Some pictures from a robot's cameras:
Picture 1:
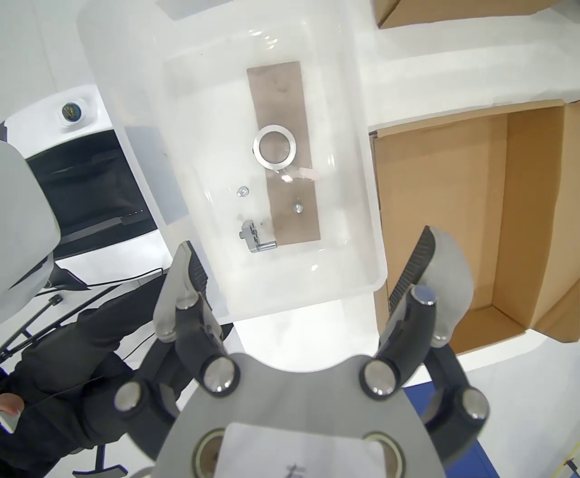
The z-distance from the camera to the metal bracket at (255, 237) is 28 centimeters.
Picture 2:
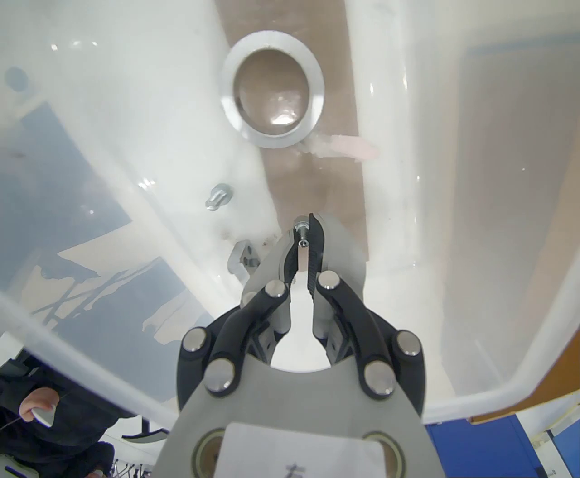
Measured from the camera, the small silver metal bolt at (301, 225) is 12 centimeters away.
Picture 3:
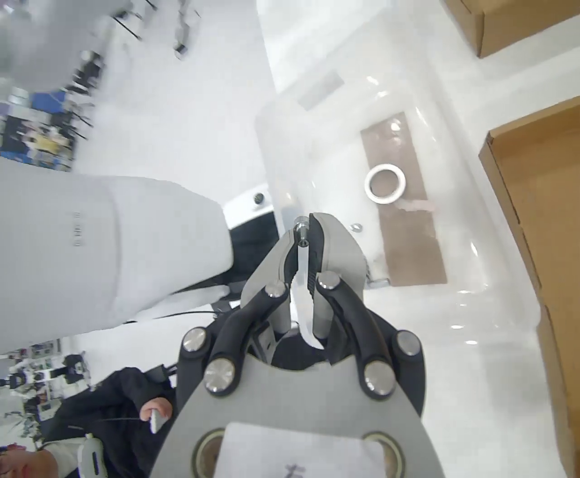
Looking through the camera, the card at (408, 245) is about 27 centimeters away.
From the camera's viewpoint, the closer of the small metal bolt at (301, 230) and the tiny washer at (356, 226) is the small metal bolt.
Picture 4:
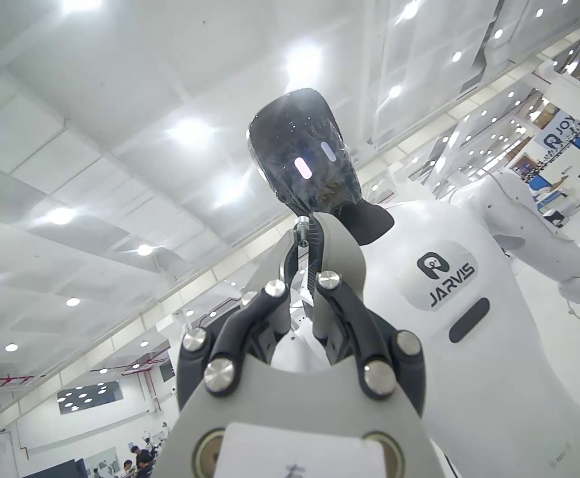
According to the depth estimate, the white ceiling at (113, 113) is 324 centimeters from the camera.
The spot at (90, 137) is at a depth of 331 centimeters.
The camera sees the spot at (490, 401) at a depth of 25 centimeters.
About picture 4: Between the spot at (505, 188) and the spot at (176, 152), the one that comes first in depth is the spot at (505, 188).
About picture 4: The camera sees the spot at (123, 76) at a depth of 299 centimeters.
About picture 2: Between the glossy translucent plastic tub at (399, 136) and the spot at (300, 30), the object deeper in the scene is the glossy translucent plastic tub at (399, 136).
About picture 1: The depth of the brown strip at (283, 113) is 25 centimeters.
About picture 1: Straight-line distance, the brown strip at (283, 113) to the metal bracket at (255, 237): 15 centimeters.
